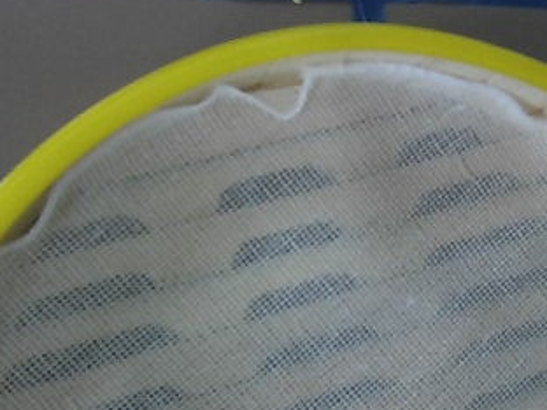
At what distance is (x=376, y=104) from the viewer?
0.671 ft

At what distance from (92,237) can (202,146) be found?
34 millimetres

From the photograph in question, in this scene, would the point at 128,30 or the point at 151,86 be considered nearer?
the point at 151,86

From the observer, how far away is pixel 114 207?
196 millimetres

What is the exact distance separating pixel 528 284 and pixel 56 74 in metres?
0.140

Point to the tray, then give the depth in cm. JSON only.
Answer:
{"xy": [351, 37], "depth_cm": 18.5}

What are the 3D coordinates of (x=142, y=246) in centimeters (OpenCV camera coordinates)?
(-3.1, 1.0, 19.9)

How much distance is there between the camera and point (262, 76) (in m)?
0.187

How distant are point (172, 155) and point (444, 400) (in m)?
0.095

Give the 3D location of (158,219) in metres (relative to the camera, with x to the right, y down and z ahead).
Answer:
(-0.027, 0.004, 0.199)

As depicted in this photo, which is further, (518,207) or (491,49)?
(518,207)

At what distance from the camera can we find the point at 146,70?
0.232 metres

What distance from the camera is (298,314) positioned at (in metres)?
0.208

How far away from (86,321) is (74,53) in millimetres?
77

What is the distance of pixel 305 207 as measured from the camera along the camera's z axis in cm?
20.8

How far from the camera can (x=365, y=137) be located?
0.677ft

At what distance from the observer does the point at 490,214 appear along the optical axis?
8.41 inches

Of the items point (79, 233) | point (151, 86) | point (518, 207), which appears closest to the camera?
point (151, 86)
